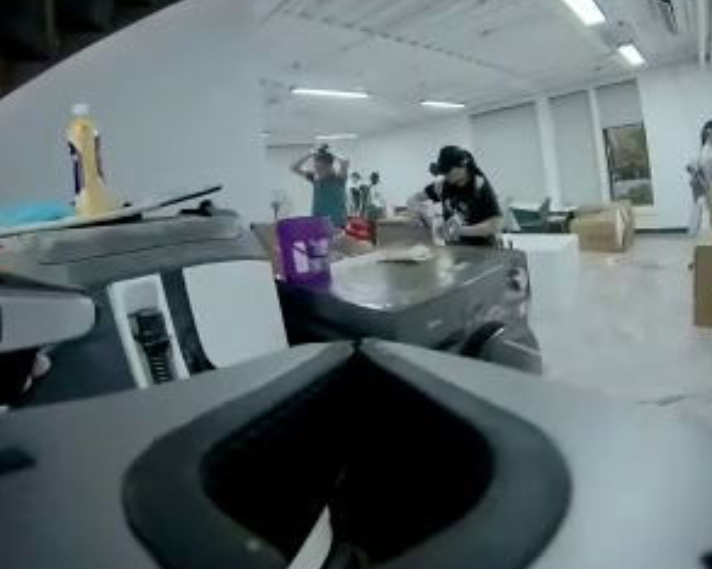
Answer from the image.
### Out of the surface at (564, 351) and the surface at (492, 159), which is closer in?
The surface at (564, 351)

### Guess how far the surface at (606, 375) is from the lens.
2.21 meters

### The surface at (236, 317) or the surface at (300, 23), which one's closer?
The surface at (236, 317)

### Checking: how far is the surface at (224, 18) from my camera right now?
1.62 meters

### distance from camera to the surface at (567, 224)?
5.07 meters

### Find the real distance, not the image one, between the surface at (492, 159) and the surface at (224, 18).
4.65 meters

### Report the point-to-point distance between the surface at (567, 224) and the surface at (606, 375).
3.56 meters

